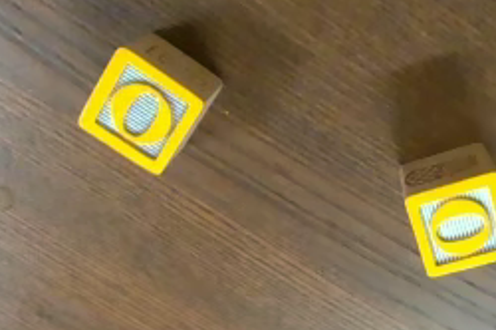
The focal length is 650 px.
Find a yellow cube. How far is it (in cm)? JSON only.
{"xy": [453, 185], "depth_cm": 19.9}
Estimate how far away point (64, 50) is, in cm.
22.2
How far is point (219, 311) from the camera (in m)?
0.26
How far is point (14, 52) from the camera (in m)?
0.22
